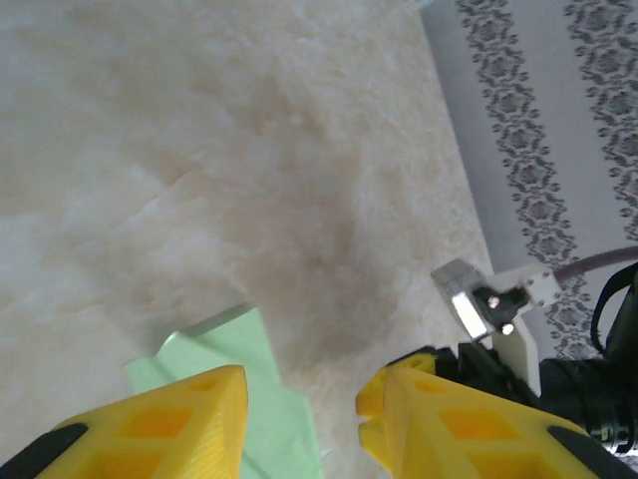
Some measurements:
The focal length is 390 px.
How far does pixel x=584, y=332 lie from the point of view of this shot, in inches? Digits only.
24.2
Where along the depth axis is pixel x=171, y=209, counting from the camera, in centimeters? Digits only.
25.5
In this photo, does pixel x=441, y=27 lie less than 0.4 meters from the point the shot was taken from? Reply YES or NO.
NO
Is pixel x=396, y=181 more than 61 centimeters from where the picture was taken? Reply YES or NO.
NO
